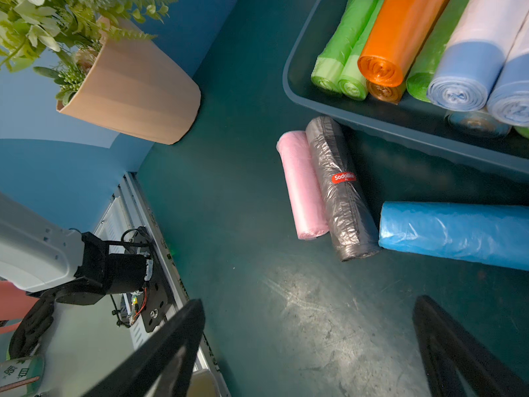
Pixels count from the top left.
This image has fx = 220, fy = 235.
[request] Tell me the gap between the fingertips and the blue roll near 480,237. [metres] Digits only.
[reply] 0.15
